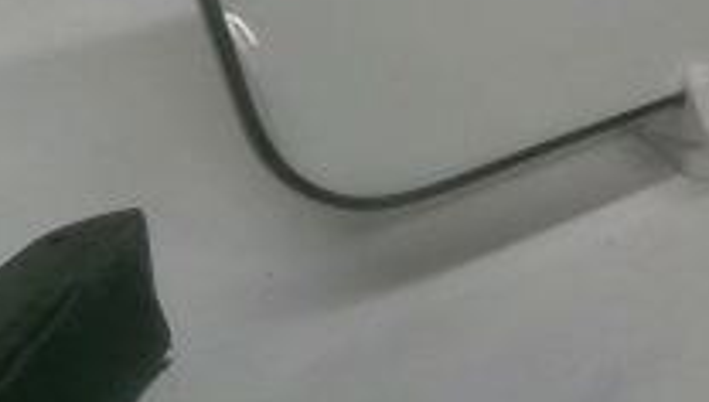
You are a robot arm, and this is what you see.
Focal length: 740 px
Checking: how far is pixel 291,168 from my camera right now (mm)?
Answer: 174 mm from the camera.
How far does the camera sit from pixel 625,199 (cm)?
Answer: About 21.6 cm.
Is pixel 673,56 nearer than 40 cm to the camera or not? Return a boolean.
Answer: true
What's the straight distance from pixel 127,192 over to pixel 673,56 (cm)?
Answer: I'd say 16.6 cm.
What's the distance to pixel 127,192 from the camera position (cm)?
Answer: 23.0 cm.
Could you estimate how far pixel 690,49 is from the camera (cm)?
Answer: Estimated at 20.7 cm.
